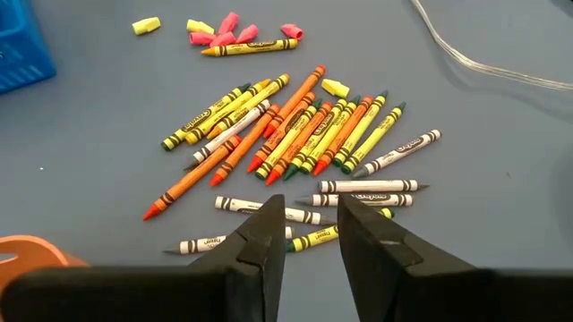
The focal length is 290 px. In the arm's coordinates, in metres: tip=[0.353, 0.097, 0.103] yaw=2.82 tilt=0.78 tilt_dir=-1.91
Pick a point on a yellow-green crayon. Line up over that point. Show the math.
Yellow-green crayon: at (172, 141)
Going straight down, the gripper lands at: (299, 247)
Offset right in the picture ≈ -0.099 m
Offset up in the picture ≈ 0.079 m
Picture right, in the arm's axes = (cos(yaw), sin(yaw)) = (cos(2.82), sin(2.82)) = (-0.949, 0.316)
Picture up, in the arm's axes = (-sin(yaw), cos(yaw)) = (-0.316, -0.949)
Move = offset right · picture right + offset up · picture up = -0.099 · (-0.949, 0.316) + 0.079 · (-0.316, -0.949) = (0.069, -0.106) m
Target = tip + move = (0.353, 0.097) + (0.069, -0.106) = (0.422, -0.009) m
Length of the move = √(0.069² + (-0.106)²) = 0.126 m
Lined up already (within 0.02 m)? 0.126 ≥ 0.02, so no
